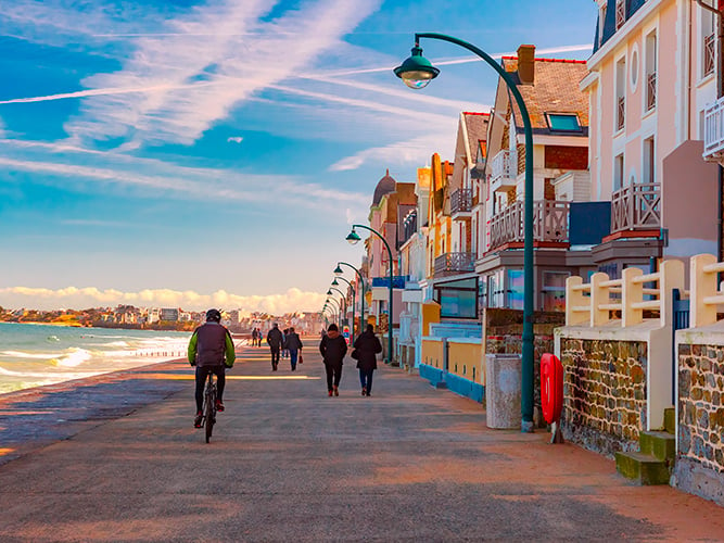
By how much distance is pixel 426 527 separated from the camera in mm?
6744

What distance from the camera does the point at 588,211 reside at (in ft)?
78.5

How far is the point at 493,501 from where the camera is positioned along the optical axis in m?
7.86

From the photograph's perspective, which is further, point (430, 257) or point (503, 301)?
point (430, 257)

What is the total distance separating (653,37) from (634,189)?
3.71m

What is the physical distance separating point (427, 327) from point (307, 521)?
26.1 metres

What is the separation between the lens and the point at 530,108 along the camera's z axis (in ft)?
98.3

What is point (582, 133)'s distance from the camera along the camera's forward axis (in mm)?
29238

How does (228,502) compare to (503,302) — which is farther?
(503,302)

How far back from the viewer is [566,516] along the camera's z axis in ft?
23.7

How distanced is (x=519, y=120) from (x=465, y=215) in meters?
12.0

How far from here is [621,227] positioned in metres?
21.4

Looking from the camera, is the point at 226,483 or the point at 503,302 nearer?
the point at 226,483

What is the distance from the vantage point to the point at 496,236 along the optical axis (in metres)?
28.5

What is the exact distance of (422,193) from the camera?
58485mm

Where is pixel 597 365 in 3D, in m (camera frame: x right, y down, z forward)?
(3.04, 1.21, 11.49)

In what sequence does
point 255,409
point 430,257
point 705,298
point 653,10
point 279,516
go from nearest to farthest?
point 279,516
point 705,298
point 255,409
point 653,10
point 430,257

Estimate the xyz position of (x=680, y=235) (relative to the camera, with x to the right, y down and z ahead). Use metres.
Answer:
(6.77, -0.77, 18.93)

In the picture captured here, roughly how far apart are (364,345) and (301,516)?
13924 millimetres

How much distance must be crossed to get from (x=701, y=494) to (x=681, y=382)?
1.21 meters

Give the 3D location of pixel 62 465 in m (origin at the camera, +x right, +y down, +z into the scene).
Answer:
(-3.24, 2.10, 9.71)

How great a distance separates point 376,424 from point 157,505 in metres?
7.34

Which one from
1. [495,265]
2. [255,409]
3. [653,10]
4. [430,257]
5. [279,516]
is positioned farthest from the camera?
[430,257]
